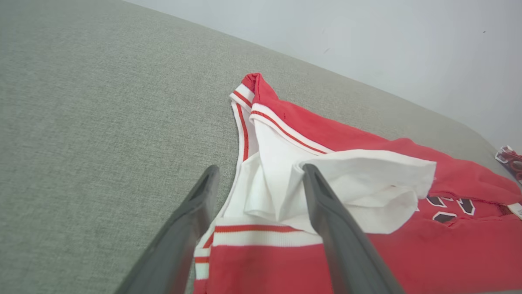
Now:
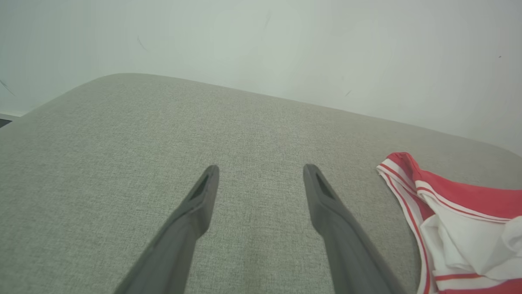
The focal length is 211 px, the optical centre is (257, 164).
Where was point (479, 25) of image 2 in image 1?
out of view
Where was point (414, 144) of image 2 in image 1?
[385, 108]
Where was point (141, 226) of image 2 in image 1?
[26, 168]
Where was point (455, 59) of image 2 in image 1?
[440, 27]
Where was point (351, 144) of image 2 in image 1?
[320, 98]
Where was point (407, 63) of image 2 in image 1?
[393, 23]
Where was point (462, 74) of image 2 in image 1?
[444, 45]
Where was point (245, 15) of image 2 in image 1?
out of view
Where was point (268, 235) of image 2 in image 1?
hidden
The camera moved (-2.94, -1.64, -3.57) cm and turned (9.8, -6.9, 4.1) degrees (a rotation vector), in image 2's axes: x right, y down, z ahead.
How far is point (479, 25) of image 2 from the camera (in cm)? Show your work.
In image 1: out of view, so can't triangulate
Depth ≈ 49.6 cm
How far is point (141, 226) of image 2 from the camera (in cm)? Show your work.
In image 1: (26, 168)
Lens distortion: too large to triangulate
Depth ≈ 16.9 cm
